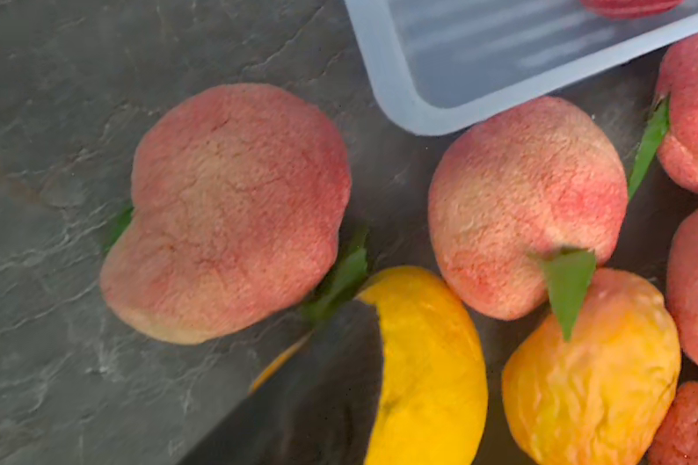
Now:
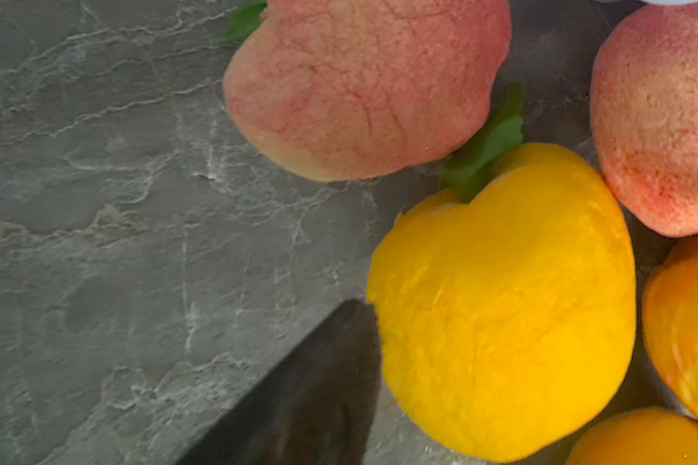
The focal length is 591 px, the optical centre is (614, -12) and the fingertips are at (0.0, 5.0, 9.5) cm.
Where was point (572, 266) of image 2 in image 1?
[405, 360]
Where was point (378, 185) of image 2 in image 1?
[258, 340]
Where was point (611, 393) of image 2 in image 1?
[466, 464]
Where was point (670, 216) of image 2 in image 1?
[493, 300]
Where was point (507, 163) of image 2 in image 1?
[356, 289]
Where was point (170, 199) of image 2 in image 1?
[65, 399]
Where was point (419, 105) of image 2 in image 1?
[265, 257]
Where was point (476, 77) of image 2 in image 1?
[316, 224]
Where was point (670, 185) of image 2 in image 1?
[483, 273]
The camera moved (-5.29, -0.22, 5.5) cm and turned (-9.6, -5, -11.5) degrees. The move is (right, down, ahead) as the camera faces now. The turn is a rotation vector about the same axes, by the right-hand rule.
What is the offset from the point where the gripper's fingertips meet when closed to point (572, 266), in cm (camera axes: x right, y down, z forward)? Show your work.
Match in image 1: (405, 360)
Lens distortion: small
Without the rotation = (405, 360) rotated by (9.6, 5, 11.5) degrees = (422, 188)
Disparity in x = 422 - 572 = -150 px
Pixels from centre = 422 - 614 = -192 px
Depth = (focal length * move right - pixels from centre * move ahead) / disparity = (591 * (-5.29) - (-192) * 5.5) / (-150) = (-3126.39 - (-1056)) / (-150) = -2070.39 / (-150) = 13.8 cm
Right of the camera: about -1.0 cm
Down from the camera: about 6.1 cm
From the fingertips = (right, down, depth) - fingertips = (-1.0, 6.1, 13.8) - (0.0, 5.0, 9.5) = (-1.0, 1.1, 4.3) cm
Between the fingers? no
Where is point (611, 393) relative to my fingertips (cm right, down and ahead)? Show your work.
Match in image 1: (466, 464)
Lens distortion: small
Without the rotation = (466, 464) rotated by (9.6, 5, 11.5) degrees = (461, 283)
Disparity in x = 461 - 611 = -150 px
Pixels from centre = 461 - 614 = -153 px
Depth = (focal length * move right - pixels from centre * move ahead) / disparity = (591 * (-5.29) - (-153) * 5.5) / (-150) = (-3126.39 - (-841.5)) / (-150) = -2284.89 / (-150) = 15.2 cm
Right of the camera: about -0.1 cm
Down from the camera: about 9.7 cm
From the fingertips = (right, down, depth) - fingertips = (-0.1, 9.7, 15.2) - (0.0, 5.0, 9.5) = (-0.1, 4.7, 5.7) cm
Between the fingers? no
